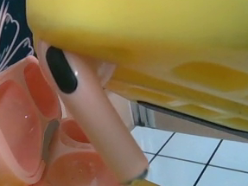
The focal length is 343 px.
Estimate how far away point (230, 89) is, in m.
0.049
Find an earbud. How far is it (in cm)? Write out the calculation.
Pixel: (96, 123)
Opposite edges: (64, 51), (146, 172)
Span in the image = sqrt((146 - 64)^2 + (172 - 51)^2) = 146 px
Real span ≈ 2.3 cm
Distance = focal length * real span / span in the image = 343 * 2.3 / 146 = 5.4 cm
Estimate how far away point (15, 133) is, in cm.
7.4
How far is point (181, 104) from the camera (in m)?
0.080
